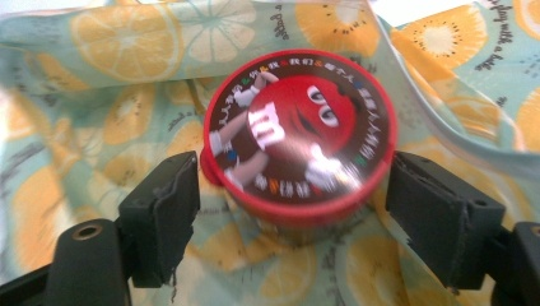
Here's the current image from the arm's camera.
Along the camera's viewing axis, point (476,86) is 14.8cm out.
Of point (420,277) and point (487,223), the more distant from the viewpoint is point (420,277).
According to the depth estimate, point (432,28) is 16.8cm from the camera.
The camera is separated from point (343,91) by 9.4cm.
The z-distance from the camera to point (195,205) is 9.3cm.
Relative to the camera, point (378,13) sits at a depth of 21.6cm.
